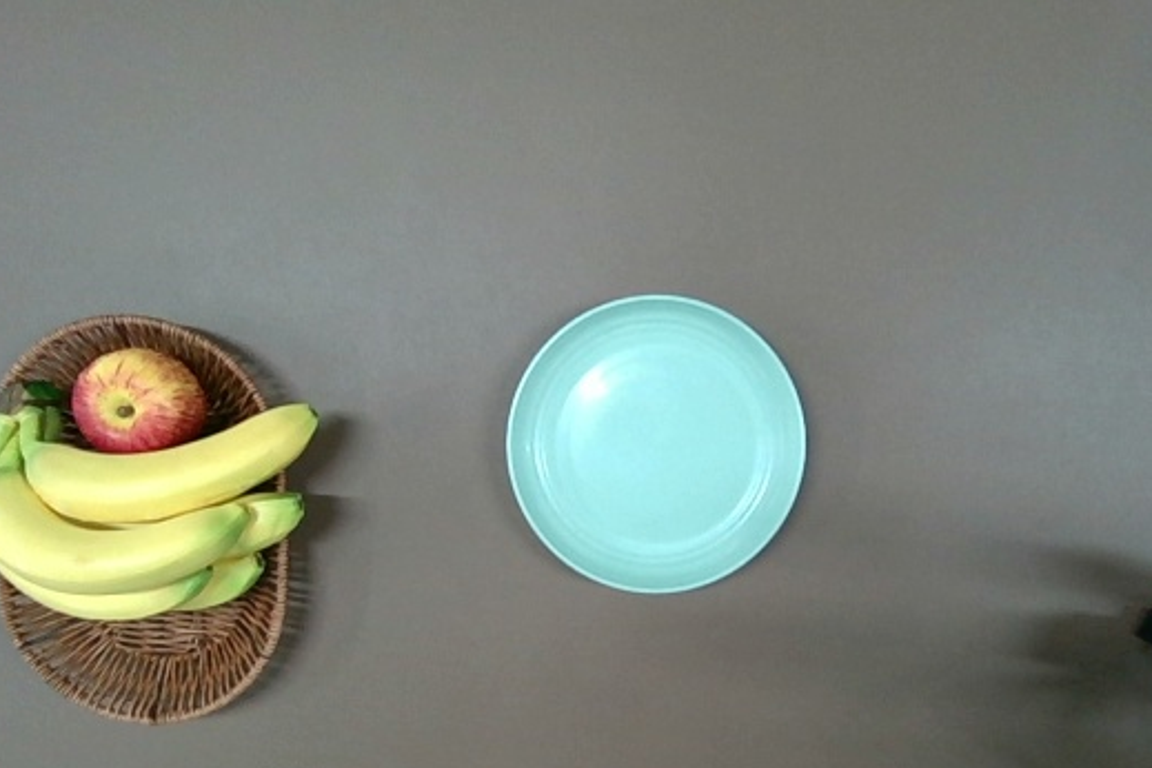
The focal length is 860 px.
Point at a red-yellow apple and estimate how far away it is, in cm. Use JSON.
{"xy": [138, 400], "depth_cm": 53.0}
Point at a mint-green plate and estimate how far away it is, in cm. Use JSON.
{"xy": [658, 438], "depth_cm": 59.2}
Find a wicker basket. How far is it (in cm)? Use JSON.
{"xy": [174, 667], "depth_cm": 61.6}
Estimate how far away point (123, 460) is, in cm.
52.6
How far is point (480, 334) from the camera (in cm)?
59.0
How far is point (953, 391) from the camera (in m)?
0.588
